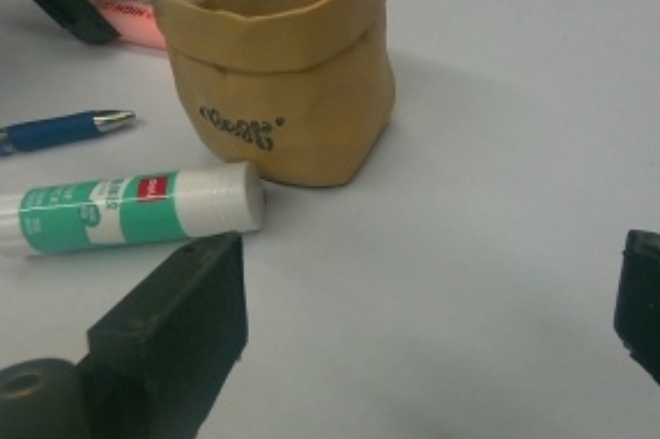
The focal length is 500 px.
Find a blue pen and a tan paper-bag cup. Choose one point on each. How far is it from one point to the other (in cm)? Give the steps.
Blue pen: at (35, 134), depth ≈ 22.1 cm
Tan paper-bag cup: at (279, 60), depth ≈ 14.8 cm
Gap in the image plane ≈ 12.5 cm
Depth gap = 22.1 − 14.8 = 7.3 cm
Straight-line distance = √(gap in the image plane² + depth gap²) = √(12.5² + 7.3²) = 14.5 cm
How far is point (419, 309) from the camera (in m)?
0.17
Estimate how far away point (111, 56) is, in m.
0.27
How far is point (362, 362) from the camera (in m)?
0.16
